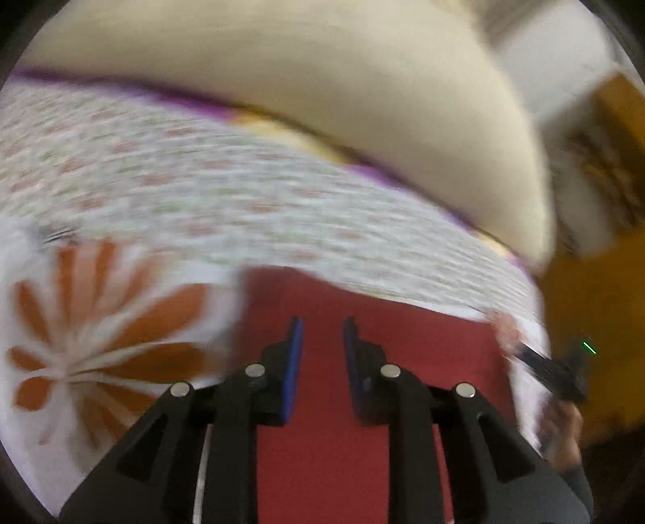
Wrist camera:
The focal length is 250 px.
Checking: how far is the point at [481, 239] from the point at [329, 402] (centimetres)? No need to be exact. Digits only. 48
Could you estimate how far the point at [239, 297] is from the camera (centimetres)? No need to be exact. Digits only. 17
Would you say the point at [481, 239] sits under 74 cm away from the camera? yes
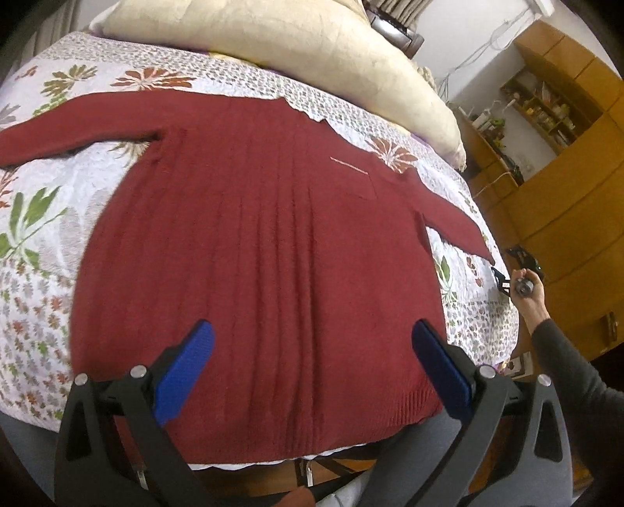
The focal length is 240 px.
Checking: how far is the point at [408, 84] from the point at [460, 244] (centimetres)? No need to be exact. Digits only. 58
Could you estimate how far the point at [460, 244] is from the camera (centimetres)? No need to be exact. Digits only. 49
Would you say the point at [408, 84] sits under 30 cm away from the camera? no
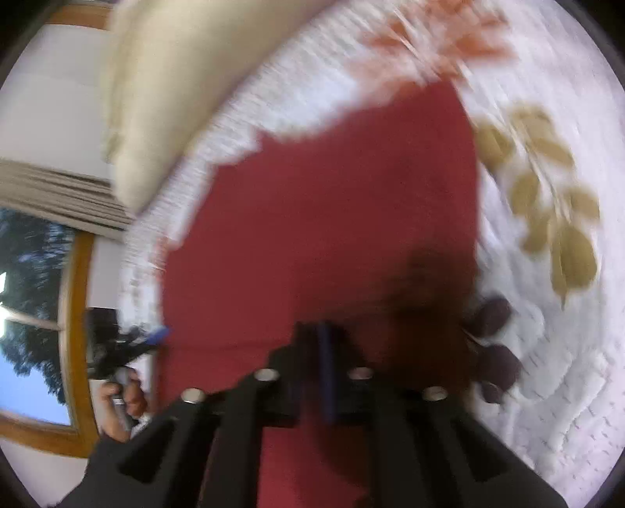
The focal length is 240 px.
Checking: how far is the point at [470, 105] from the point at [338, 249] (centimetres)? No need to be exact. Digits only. 12
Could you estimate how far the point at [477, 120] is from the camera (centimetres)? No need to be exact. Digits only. 8
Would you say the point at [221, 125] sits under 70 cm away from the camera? yes
